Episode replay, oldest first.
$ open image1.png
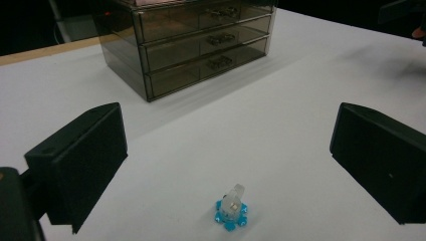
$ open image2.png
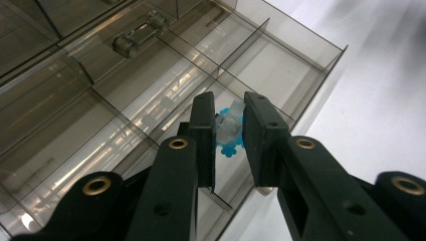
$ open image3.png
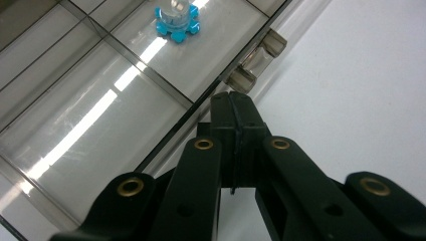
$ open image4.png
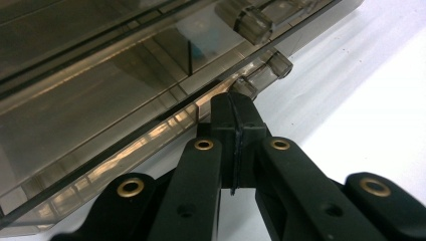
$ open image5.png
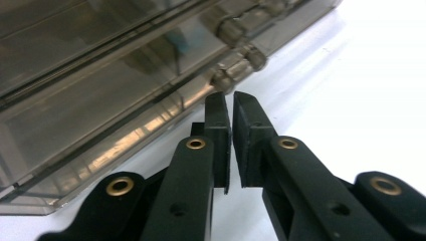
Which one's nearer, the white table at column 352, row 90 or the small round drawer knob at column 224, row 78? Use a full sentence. The white table at column 352, row 90 and the small round drawer knob at column 224, row 78 differ in depth, and the closer of them is the small round drawer knob.
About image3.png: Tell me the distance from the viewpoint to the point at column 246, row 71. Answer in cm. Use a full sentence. The range from the camera to the point at column 246, row 71 is 10.0 centimetres.
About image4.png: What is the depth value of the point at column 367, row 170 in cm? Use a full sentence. In camera coordinates, the point at column 367, row 170 has a depth of 11.5 centimetres.
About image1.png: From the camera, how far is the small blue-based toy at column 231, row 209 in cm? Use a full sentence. The camera is separated from the small blue-based toy at column 231, row 209 by 14.9 centimetres.
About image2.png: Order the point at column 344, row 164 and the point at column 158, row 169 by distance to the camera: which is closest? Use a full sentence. From the camera's viewpoint, the closer of the point at column 344, row 164 and the point at column 158, row 169 is the point at column 158, row 169.
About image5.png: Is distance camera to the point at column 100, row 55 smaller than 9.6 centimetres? Yes.
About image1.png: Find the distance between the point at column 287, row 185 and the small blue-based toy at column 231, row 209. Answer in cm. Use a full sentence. The distance separating the point at column 287, row 185 and the small blue-based toy at column 231, row 209 is roughly 6.3 centimetres.
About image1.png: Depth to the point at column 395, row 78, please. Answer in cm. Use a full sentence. The range from the camera to the point at column 395, row 78 is 35.0 centimetres.
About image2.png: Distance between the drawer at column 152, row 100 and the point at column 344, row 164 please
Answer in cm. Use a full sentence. The 3D distance between the drawer at column 152, row 100 and the point at column 344, row 164 comes to 15.1 centimetres.
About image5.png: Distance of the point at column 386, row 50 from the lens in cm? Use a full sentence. Along the camera's viewing axis, the point at column 386, row 50 is 16.6 centimetres out.
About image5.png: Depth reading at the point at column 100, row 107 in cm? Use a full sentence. The camera is separated from the point at column 100, row 107 by 7.8 centimetres.
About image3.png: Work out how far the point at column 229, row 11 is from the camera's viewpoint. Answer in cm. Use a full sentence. Along the camera's viewing axis, the point at column 229, row 11 is 12.9 centimetres out.
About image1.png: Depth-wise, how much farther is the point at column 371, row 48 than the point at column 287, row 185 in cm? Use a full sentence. Depth-wise, the point at column 371, row 48 exceeds the point at column 287, row 185 by 27.0 centimetres.
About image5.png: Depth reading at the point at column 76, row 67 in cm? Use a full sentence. As far as I can tell, the point at column 76, row 67 is 5.9 centimetres from the camera.
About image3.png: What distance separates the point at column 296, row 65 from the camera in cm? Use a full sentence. From where the picture was taken, the point at column 296, row 65 is about 12.4 centimetres away.
